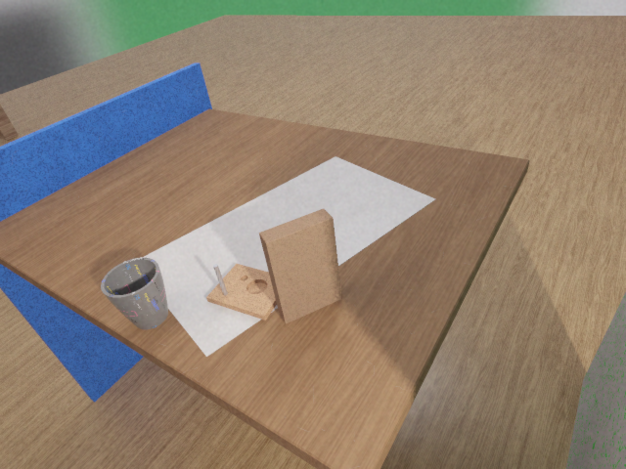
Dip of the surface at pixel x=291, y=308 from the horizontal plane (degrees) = 90
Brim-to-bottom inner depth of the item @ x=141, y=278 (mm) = 78
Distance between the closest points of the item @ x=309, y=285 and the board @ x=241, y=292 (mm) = 10
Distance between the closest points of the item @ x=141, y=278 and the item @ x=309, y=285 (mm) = 152
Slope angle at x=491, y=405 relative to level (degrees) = 0
